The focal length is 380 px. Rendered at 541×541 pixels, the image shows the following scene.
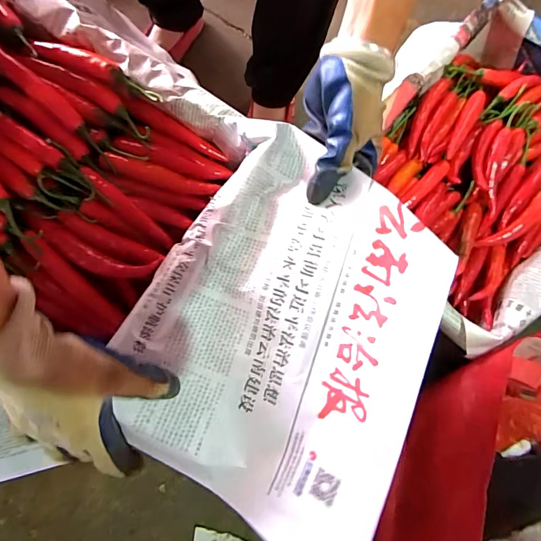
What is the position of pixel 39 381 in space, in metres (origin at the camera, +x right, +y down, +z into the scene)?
(-0.139, 0.066, 0.228)

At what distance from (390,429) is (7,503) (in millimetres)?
621

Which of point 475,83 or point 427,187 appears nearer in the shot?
point 427,187

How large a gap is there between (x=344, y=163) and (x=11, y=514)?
68.5cm

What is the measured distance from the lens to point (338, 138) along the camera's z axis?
1.007ft

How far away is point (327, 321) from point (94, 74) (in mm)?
333

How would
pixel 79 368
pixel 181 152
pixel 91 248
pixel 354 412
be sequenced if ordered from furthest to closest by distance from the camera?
pixel 181 152 → pixel 91 248 → pixel 354 412 → pixel 79 368

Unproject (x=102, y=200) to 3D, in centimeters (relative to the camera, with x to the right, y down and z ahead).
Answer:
(-16.8, -7.1, 37.6)

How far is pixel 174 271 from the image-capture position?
12.85 inches

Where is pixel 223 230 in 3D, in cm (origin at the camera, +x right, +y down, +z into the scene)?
(-4.2, -3.7, 33.8)

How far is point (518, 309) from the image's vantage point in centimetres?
44.9

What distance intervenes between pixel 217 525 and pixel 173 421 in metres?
0.377

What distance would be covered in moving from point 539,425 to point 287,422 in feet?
1.176

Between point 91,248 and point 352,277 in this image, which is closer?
point 352,277

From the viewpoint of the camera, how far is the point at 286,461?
29.0 cm

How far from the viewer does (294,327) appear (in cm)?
30.3

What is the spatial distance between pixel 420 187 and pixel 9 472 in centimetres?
62.5

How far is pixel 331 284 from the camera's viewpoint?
297 millimetres

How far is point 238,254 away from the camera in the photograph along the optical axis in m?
0.344

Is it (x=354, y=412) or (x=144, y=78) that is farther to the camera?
(x=144, y=78)

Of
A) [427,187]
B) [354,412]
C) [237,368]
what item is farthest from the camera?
[427,187]

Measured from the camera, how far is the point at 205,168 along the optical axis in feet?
1.338

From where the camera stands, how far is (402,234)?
11.16 inches
